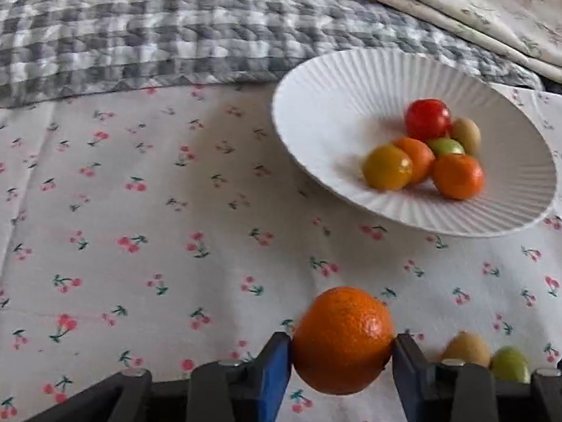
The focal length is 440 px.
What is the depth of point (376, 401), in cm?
21.2
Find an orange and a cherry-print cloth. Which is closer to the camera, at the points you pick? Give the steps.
Orange: pixel (343, 339), depth: about 13.4 cm
Cherry-print cloth: pixel (54, 245), depth: about 22.9 cm
Comparison: 13.4 < 22.9
Closer to the camera: orange
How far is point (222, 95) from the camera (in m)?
0.343
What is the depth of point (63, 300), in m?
0.210
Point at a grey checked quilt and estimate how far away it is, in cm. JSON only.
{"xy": [126, 5], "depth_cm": 32.1}
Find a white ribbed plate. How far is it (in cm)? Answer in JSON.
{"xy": [340, 104], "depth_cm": 33.8}
